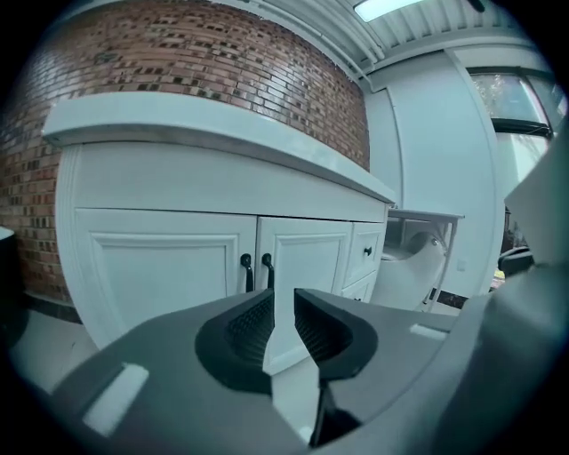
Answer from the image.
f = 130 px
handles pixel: (248, 261)
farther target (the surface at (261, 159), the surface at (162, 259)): the surface at (261, 159)
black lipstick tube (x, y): can't see any black lipstick tube
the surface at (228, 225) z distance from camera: 19.2 cm
